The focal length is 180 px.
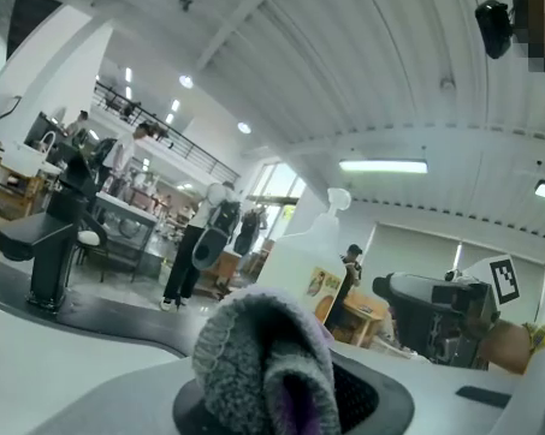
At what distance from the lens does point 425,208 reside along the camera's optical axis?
2.972 m

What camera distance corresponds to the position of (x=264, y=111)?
283.6 cm

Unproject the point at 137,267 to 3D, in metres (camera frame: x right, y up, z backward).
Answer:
(-1.638, -0.546, -1.883)

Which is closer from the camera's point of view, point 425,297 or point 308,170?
point 425,297

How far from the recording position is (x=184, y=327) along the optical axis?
312 millimetres

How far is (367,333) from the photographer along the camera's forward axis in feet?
8.441

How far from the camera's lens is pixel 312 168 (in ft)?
12.488

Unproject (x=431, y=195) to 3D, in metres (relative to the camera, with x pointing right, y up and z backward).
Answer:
(2.719, 0.488, -2.551)

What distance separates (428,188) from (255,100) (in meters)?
3.099

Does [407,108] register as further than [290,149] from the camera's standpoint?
No

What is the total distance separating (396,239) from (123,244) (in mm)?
4672

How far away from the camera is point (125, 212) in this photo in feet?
5.761

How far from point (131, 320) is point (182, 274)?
1732 millimetres

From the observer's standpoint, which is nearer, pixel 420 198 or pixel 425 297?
pixel 425 297

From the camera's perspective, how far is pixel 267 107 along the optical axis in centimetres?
272.7

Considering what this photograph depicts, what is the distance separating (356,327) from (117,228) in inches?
150.97

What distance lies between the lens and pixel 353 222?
4.082 meters

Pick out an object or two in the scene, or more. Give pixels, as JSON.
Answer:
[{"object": "bunched cloth", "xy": [254, 363]}]
